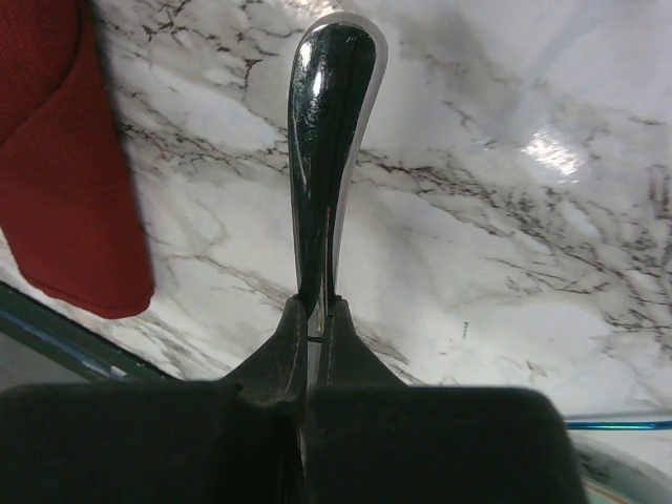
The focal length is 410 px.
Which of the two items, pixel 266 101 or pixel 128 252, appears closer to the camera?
pixel 266 101

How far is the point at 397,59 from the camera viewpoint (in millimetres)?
129

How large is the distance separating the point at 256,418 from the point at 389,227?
139 millimetres

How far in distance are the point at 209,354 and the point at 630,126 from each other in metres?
0.299

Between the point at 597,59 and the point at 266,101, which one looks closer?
the point at 597,59

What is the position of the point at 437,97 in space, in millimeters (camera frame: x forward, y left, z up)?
(133, -32, 51)

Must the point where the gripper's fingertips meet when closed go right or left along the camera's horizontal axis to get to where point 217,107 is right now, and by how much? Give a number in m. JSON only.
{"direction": "left", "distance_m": 0.042}

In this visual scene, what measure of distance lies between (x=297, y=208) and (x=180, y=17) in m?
0.088

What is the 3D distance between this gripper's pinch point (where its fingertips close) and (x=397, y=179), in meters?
0.057

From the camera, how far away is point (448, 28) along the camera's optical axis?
0.119 m

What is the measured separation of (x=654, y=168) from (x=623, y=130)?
0.055ft

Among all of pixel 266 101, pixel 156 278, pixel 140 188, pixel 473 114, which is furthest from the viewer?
pixel 156 278

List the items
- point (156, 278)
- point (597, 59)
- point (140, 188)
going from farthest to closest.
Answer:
point (156, 278)
point (140, 188)
point (597, 59)

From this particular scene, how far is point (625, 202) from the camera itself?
13.5cm

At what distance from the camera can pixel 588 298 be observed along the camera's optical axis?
165 mm

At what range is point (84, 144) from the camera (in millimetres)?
171

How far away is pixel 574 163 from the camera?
0.132 meters

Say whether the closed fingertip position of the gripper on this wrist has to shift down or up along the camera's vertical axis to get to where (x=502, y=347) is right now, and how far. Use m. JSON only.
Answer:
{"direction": "down", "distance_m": 0.026}

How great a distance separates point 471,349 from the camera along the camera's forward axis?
21.0cm

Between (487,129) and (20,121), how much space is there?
0.178 meters

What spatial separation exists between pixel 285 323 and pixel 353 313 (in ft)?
0.365

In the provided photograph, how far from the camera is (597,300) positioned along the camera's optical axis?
164 mm

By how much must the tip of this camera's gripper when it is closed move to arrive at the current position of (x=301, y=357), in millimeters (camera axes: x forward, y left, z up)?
(-57, 2, -4)

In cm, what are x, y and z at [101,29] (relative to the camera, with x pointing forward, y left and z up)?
(15.8, 9.2, 8.7)

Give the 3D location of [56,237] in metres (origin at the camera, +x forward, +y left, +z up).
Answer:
(0.219, 0.152, 0.009)

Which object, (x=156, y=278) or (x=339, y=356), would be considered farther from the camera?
(x=156, y=278)

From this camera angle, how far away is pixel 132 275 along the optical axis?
0.796 ft
